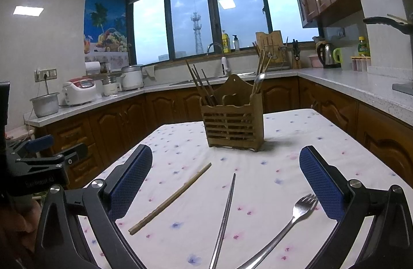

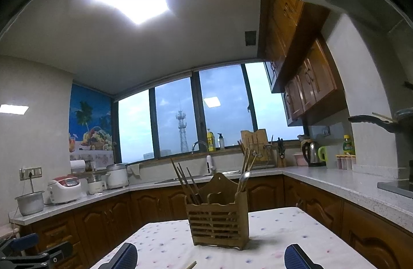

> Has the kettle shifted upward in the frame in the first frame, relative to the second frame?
yes
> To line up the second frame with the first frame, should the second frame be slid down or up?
up
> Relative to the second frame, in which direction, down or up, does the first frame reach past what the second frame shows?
down
